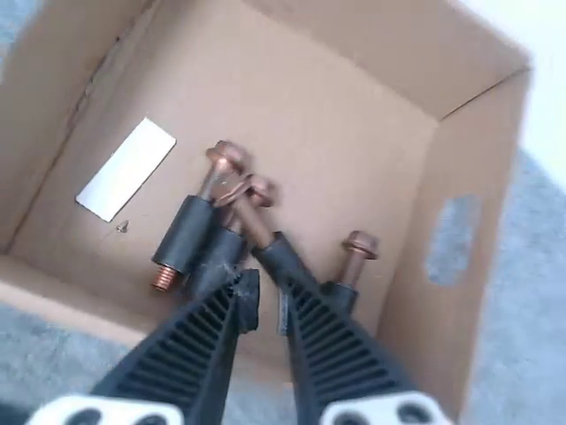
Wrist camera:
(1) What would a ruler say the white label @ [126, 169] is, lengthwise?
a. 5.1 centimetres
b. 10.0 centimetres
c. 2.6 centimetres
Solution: a
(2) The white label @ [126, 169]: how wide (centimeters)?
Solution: 1.8 centimetres.
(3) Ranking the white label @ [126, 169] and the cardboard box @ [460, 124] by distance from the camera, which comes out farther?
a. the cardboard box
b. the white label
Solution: a
